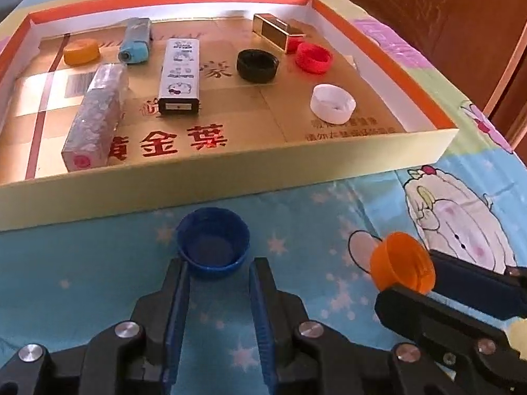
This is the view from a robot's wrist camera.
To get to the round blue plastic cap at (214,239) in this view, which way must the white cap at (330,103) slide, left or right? left
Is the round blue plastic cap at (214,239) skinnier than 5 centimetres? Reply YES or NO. YES.
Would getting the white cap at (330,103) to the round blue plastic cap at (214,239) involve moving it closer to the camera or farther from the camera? closer
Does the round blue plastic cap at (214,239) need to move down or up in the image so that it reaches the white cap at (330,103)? up
